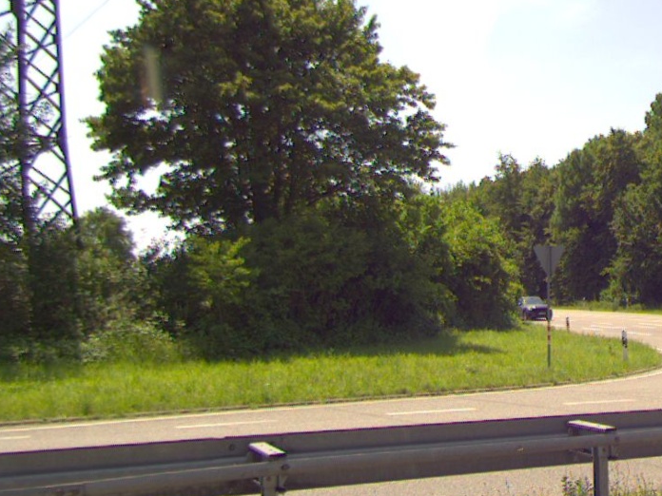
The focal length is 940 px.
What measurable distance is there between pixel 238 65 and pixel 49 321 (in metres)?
8.47

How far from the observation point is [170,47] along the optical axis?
88.6ft

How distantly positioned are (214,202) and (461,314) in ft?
39.6

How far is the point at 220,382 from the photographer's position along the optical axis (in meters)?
17.3

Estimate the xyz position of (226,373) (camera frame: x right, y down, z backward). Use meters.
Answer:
(-1.80, 2.23, -18.10)

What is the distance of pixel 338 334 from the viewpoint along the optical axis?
24.6 m

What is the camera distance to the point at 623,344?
28.0 m

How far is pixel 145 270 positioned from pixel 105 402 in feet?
30.2

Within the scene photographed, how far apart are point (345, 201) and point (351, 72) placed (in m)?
4.52

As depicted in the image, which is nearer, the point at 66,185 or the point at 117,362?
the point at 117,362

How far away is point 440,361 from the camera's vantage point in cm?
2068

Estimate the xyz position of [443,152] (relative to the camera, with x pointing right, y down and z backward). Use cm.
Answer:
(353, -289, -2947)

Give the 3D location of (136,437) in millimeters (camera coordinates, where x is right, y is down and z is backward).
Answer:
(-2061, 2033, -11185)

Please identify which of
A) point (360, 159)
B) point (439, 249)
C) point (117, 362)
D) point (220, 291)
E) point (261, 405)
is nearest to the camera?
point (261, 405)

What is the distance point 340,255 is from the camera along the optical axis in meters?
24.8

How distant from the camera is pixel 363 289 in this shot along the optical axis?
85.8 ft

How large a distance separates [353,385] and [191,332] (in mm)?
6689

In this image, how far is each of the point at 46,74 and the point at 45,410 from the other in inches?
720

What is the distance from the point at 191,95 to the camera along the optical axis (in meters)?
26.8

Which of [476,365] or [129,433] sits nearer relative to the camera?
[129,433]

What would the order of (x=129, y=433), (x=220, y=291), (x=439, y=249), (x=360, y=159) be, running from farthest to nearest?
(x=439, y=249) → (x=360, y=159) → (x=220, y=291) → (x=129, y=433)

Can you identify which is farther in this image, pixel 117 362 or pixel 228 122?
pixel 228 122

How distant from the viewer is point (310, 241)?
79.8 feet
